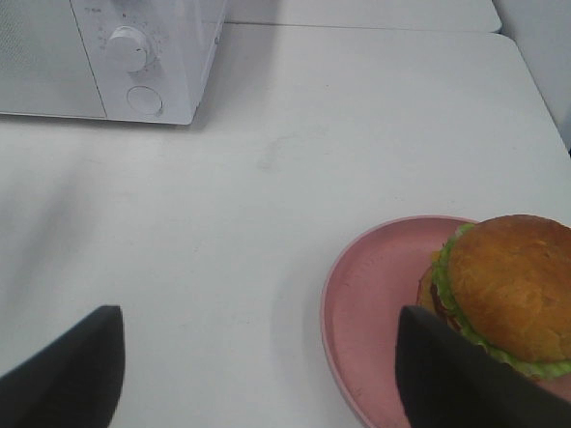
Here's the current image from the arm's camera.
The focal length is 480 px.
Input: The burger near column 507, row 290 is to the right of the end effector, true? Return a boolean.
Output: true
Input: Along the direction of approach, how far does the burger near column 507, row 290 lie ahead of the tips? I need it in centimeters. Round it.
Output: 19
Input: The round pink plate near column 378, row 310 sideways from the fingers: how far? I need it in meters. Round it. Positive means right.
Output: 0.10
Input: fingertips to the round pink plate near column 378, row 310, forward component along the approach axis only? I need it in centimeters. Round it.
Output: 23
